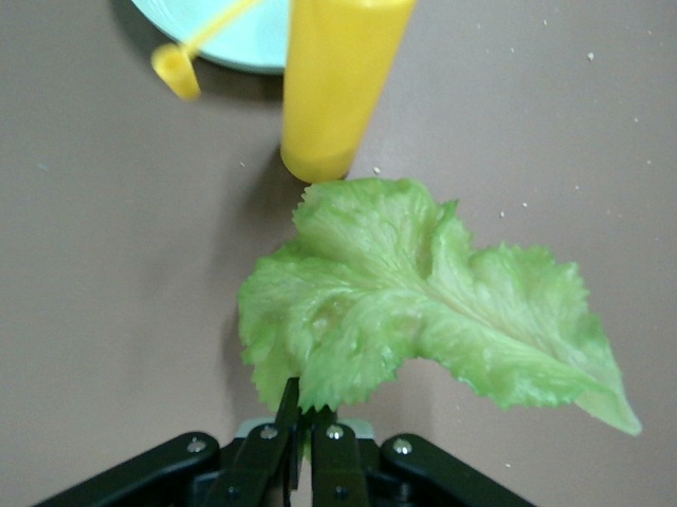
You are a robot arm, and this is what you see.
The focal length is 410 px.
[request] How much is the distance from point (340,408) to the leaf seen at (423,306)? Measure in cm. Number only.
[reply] 10.2
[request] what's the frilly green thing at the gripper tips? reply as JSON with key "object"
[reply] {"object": "lettuce leaf"}
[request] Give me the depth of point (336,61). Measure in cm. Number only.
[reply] 16.6
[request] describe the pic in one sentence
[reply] A black gripper is at a green lettuce leaf, with a yellow cylindrical container, a thin yellow item with a flared end and part of a turquoise plate behind it.
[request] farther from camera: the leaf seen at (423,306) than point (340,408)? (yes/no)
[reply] No.
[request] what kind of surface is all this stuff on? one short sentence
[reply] It's a plain, smooth grey-brown surface with a few small white specks on it.
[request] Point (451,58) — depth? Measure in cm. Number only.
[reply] 30.8
